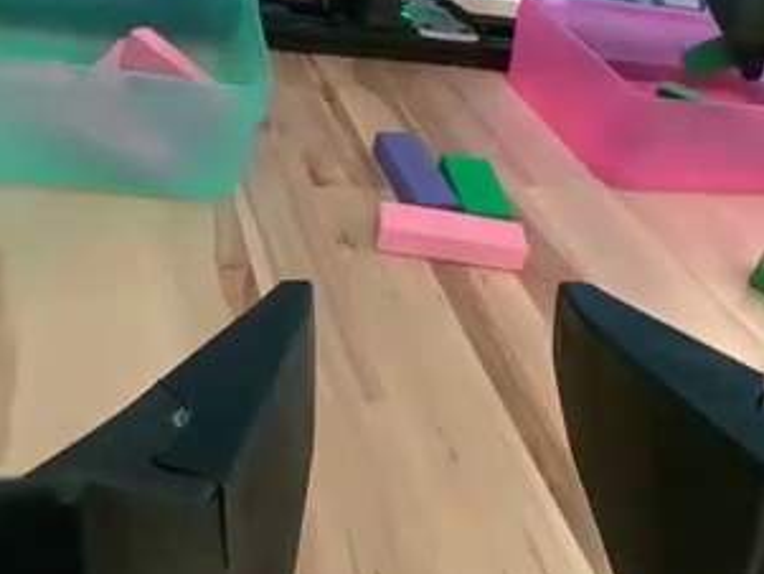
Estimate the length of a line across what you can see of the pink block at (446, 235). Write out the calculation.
Real size ≈ 7.3 cm
Endpoints: (380, 226), (526, 247)
Apparent size = √((526 − 380)² + (247 − 226)²) = 148 px
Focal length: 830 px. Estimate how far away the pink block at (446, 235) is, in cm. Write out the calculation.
Depth = focal length × real size ÷ apparent size = 830 × 7.3 ÷ 148 = 40.9 cm
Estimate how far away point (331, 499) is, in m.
0.271
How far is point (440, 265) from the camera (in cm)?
40.2
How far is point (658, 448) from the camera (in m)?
0.078
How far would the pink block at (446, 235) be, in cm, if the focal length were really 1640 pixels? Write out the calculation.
Depth = focal length × real size ÷ apparent size = 1640 × 7.3 ÷ 148 = 80.9 cm
